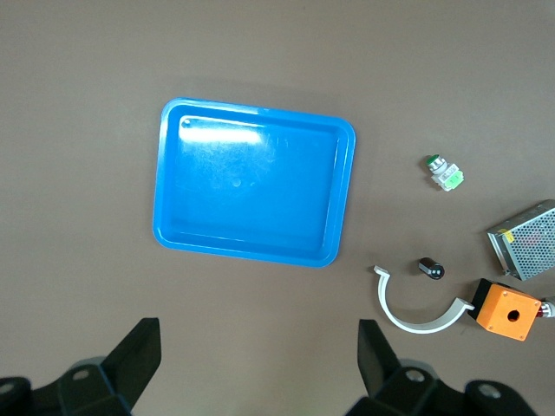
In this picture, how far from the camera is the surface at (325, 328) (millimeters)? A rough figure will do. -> roughly 650 mm
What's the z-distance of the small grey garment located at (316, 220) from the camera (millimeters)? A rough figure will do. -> This image doesn't seem to have a small grey garment in it.
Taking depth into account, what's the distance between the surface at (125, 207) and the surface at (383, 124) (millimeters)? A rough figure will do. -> roughly 493 mm
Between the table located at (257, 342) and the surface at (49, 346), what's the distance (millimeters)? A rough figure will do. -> roughly 413 mm
